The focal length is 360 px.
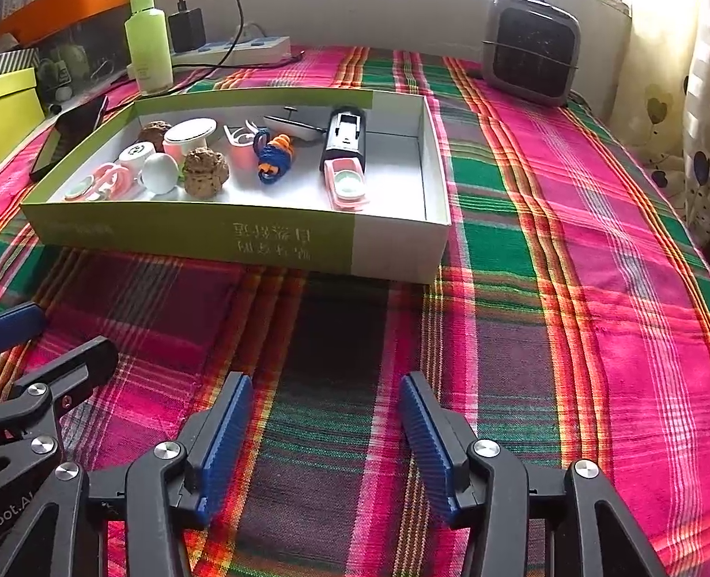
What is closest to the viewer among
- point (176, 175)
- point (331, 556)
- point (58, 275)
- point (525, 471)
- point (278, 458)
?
point (525, 471)

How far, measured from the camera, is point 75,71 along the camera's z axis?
381 mm

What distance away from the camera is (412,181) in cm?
20.9

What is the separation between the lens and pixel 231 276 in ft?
0.517

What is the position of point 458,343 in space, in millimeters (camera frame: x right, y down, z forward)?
(43, 23, 142)

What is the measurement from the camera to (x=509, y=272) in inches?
6.60

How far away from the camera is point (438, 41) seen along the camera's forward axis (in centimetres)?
49.8

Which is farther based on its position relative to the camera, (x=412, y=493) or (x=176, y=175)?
(x=176, y=175)

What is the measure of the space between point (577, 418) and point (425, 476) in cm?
8.1

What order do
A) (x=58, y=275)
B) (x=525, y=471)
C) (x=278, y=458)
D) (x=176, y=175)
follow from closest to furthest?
(x=525, y=471) → (x=278, y=458) → (x=58, y=275) → (x=176, y=175)

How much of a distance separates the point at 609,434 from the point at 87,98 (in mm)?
694

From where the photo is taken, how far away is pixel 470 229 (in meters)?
0.187

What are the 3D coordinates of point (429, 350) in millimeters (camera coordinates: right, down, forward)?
(30, 25, 139)

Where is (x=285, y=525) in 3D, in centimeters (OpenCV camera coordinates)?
(-2.1, 7.7, 9.4)

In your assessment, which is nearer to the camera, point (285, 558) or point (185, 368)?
point (285, 558)

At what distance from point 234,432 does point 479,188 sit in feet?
0.654

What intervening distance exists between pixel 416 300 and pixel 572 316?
0.269 ft

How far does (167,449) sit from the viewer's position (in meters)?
0.070

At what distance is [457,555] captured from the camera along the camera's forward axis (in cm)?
8.9

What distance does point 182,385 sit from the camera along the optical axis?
4.82 inches

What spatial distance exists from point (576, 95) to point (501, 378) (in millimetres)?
532

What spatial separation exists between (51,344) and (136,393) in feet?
0.210

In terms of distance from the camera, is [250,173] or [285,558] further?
[250,173]
